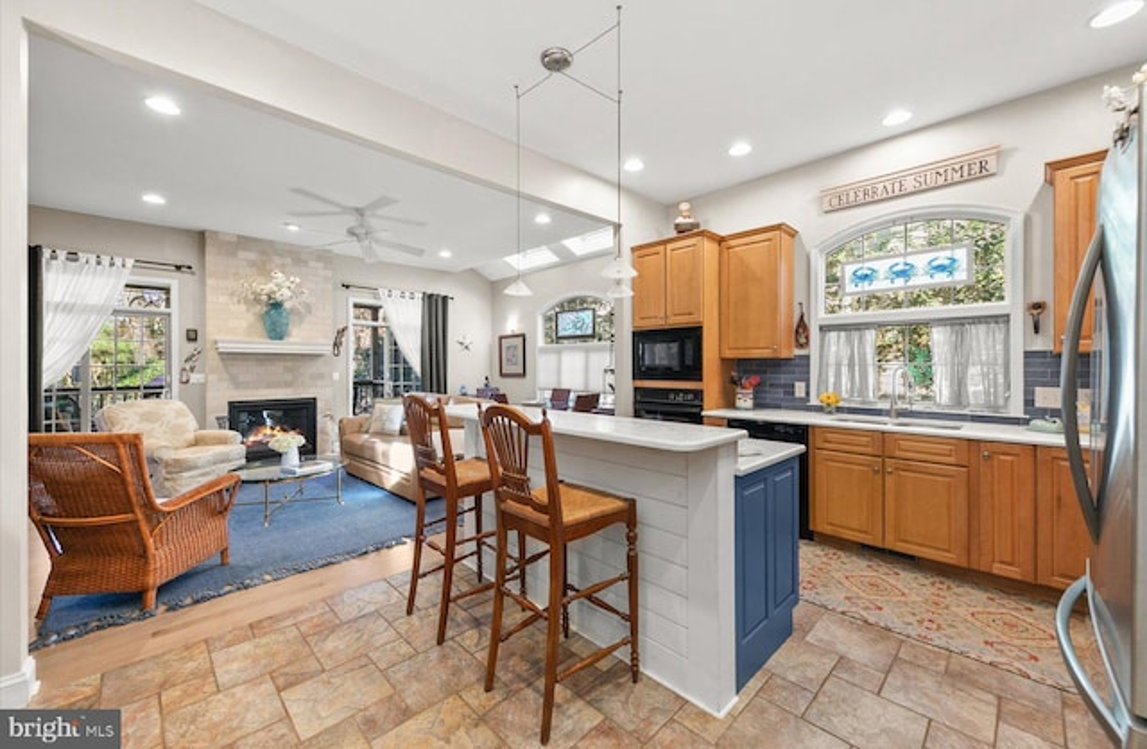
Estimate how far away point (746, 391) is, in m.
4.28
